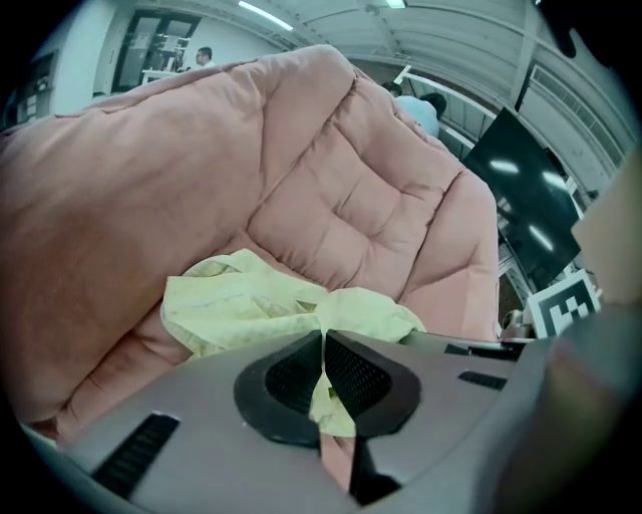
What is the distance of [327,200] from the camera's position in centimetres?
27.0

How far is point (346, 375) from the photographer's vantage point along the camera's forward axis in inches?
3.11

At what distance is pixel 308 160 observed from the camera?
0.244 m

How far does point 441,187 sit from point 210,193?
0.453m

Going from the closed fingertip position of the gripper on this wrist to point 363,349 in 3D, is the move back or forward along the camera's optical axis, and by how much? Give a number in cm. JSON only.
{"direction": "back", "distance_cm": 3.5}

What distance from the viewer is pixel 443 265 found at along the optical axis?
0.901ft

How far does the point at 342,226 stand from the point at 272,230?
5.24 inches

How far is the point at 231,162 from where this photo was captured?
0.454ft

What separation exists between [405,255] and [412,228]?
2.49 inches

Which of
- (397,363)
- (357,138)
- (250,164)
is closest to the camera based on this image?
(397,363)

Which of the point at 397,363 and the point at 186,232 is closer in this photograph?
the point at 397,363

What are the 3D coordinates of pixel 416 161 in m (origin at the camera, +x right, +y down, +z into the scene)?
(0.207, -0.206, 0.269)

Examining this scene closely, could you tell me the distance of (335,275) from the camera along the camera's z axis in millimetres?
284

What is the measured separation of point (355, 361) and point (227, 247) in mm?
198

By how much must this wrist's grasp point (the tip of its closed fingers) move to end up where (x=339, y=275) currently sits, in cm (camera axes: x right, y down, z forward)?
(2.5, -1.4, 17.5)

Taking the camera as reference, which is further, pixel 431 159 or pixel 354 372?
pixel 431 159

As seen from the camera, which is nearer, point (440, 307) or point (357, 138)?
point (440, 307)

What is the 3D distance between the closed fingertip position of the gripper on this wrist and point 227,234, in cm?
17.0

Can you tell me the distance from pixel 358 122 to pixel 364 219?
0.665 ft

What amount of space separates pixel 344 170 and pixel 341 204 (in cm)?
6.8

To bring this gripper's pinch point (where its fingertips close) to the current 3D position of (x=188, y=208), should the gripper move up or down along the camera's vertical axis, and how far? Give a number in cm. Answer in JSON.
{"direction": "up", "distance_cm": 9.5}

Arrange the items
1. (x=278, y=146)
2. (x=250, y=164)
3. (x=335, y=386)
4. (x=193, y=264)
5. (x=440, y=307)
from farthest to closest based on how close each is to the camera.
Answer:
(x=440, y=307)
(x=278, y=146)
(x=250, y=164)
(x=193, y=264)
(x=335, y=386)

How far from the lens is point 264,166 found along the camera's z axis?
198 millimetres

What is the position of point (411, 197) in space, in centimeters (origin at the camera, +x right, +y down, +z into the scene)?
(20.3, -13.2, 30.3)

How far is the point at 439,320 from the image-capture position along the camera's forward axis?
0.699 feet

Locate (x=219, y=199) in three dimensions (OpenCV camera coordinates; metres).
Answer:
(-0.112, -0.061, 0.141)

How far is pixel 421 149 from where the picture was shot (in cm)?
25.9
